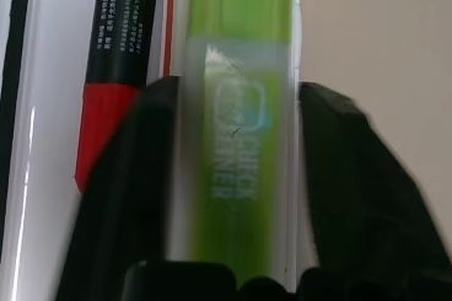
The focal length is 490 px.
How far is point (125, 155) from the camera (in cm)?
8.6
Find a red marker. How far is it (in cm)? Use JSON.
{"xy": [119, 52], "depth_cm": 14.0}
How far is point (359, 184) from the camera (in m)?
0.083
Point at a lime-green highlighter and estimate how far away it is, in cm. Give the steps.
Position in the image: (236, 64)
Edge pixels: (183, 91), (289, 96)
Size in the image = √((289 − 183)² + (96 − 91)²) = 106 px
True size ≈ 2.7 cm
Depth = focal length × true size / size in the image = 490 × 2.7 / 106 = 12.5 cm
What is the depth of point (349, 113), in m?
0.099
